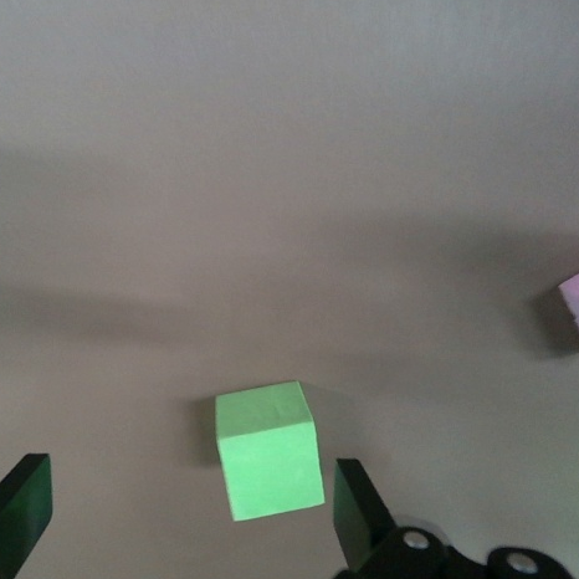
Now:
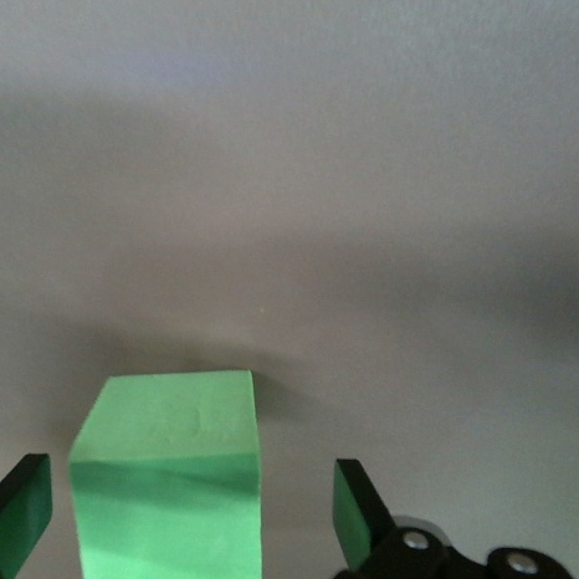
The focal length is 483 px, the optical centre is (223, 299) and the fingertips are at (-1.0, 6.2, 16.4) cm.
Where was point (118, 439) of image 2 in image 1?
[238, 427]
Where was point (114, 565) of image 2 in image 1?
[246, 492]
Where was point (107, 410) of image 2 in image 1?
[225, 413]
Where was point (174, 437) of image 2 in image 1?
[267, 422]
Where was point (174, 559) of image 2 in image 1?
[279, 484]
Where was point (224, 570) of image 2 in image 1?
[303, 488]
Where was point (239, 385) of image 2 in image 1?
[293, 390]
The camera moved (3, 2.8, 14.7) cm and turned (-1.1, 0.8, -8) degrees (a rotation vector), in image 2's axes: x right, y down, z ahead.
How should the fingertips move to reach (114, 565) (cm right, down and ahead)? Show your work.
In image 1: (246, 492)
Lens distortion: small
With the camera's turn undone = (246, 492) rotated by (1.1, -0.8, 8) degrees = (213, 482)
Disparity in x = 213 - 114 = 99 px
Pixels from centre = 213 - 223 = -10 px
Depth = (focal length · move right - pixels from centre · move ahead) / disparity = (483 · 3 - (-10) · 14.7) / 99 = (1449 - (-147)) / 99 = 1596 / 99 = 16.1 cm
Right of the camera = (x - centre x) · depth / focal length = (114 - 223) · 16.1 / 483 = -3.6 cm
Down from the camera = (y - centre y) · depth / focal length = (565 - 299) · 16.1 / 483 = 8.9 cm
Offset = (right, down, depth) - fingertips = (-3.6, 8.9, 16.1) - (-1.0, 6.2, 16.4) = (-2.6, 2.7, -0.3) cm
Between the fingers? no
